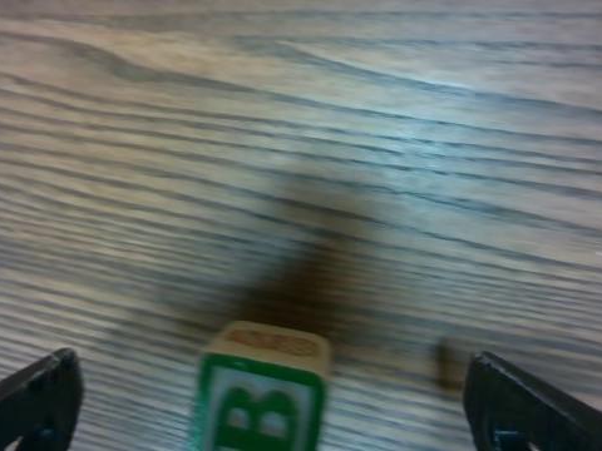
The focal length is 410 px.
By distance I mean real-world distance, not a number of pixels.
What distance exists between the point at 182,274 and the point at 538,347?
0.334ft

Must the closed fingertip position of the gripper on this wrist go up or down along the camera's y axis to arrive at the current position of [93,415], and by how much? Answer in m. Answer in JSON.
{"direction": "down", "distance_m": 0.026}

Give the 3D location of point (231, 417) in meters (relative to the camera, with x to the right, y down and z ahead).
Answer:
(-0.016, 0.043, 0.089)

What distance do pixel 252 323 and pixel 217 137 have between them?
2.22 inches

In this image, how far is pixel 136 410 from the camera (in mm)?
123

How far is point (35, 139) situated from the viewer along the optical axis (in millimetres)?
125

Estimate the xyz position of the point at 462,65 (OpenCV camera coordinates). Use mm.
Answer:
(44, -44, 115)

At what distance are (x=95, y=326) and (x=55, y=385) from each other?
0.046m

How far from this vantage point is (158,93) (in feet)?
0.399

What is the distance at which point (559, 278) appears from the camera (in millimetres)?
114

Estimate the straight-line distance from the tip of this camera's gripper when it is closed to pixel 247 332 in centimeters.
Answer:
1.7

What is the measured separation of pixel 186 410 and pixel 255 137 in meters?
0.085

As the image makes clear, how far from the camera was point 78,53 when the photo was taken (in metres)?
0.123

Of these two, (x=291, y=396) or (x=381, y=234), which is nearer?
(x=291, y=396)

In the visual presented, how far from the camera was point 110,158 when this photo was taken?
0.403ft

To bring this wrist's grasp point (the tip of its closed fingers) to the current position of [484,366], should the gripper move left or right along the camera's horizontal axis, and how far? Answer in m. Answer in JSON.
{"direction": "right", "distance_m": 0.047}

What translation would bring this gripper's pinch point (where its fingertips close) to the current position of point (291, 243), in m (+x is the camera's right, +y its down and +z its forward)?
(0.004, -0.029, 0.024)

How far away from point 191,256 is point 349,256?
0.047 metres

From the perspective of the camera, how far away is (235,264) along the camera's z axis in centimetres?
12.0

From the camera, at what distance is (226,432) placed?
0.089m

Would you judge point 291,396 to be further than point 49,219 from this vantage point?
No

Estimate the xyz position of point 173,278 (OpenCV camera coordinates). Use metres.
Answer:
(-0.039, 0.016, 0.121)

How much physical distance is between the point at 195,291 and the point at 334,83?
7.4 centimetres

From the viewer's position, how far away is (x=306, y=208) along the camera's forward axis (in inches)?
4.66
